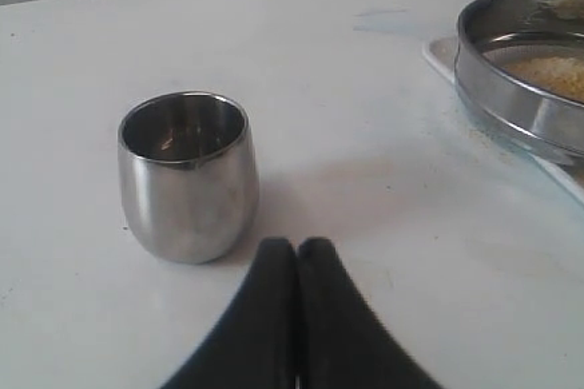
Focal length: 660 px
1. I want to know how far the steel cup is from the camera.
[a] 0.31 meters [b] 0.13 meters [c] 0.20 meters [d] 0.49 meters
a
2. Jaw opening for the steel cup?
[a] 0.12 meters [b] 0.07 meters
b
